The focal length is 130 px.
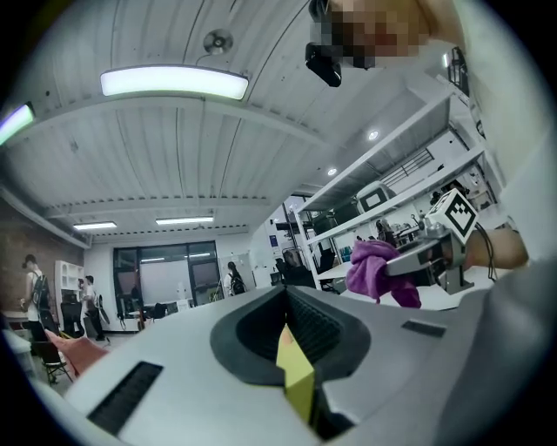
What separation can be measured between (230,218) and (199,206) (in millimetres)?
1453

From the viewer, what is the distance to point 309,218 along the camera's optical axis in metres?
7.108

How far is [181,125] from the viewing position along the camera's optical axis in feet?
3.661

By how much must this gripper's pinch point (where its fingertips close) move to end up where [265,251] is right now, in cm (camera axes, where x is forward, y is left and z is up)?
(477.3, 58.4, -103.5)

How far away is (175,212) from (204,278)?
2.367 metres

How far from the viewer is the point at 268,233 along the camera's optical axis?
530.0 centimetres

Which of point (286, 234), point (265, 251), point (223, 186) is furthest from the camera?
point (286, 234)

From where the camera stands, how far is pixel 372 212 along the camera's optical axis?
951mm

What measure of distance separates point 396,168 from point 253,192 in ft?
8.673

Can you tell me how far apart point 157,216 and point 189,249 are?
167.7cm

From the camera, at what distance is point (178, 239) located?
3650 millimetres

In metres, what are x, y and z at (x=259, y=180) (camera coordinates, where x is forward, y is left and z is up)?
(2.603, 0.436, 0.855)

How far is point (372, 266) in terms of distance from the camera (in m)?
0.179

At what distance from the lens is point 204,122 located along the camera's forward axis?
121.1cm

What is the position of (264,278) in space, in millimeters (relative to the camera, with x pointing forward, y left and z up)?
(3984, 541, -1776)

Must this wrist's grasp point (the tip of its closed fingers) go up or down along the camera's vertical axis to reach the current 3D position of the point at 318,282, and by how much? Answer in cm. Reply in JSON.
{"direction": "down", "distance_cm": 65.6}

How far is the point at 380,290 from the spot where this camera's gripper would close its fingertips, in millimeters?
182

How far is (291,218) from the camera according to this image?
647.4cm

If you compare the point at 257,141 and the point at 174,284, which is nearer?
the point at 257,141

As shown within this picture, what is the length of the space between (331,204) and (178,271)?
4616 millimetres

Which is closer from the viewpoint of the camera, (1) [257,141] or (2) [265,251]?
(1) [257,141]

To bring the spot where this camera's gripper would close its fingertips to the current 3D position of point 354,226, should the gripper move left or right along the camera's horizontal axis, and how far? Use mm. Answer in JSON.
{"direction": "right", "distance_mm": 707}

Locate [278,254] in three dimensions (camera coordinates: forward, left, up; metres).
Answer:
(5.103, 0.087, -1.275)

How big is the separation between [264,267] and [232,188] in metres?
2.792

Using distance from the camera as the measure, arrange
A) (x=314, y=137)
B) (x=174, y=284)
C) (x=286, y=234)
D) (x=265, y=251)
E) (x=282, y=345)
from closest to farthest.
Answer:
(x=282, y=345), (x=314, y=137), (x=174, y=284), (x=265, y=251), (x=286, y=234)

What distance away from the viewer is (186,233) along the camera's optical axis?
372.6 cm

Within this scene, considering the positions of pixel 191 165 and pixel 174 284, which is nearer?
pixel 191 165
